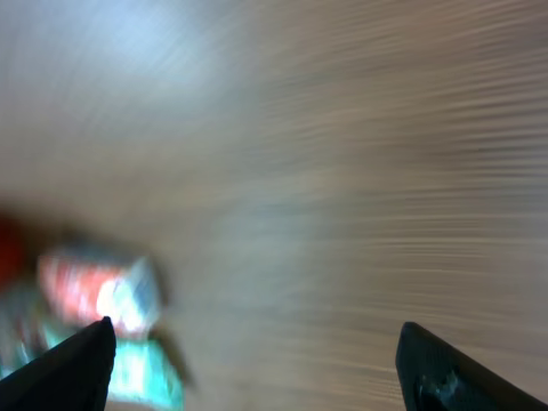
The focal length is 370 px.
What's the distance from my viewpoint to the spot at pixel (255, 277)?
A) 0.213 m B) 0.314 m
A)

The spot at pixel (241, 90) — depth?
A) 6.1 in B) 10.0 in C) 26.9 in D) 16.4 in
A)

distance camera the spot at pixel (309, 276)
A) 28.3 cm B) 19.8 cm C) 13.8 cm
B)

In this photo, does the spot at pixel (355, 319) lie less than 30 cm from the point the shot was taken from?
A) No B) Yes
B)

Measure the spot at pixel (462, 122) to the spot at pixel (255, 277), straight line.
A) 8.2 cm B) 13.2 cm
B)

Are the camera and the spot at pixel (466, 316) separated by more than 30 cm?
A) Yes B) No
B)

